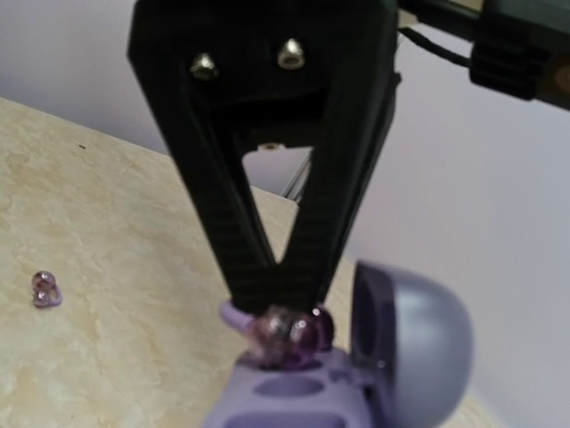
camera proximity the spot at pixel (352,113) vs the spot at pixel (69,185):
spot at pixel (352,113)
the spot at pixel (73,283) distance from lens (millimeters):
357
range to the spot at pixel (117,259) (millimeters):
426
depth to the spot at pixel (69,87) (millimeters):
678
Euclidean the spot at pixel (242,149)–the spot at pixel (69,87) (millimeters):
657
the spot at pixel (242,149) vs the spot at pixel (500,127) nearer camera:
spot at pixel (242,149)
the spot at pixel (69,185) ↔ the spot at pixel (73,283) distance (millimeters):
179
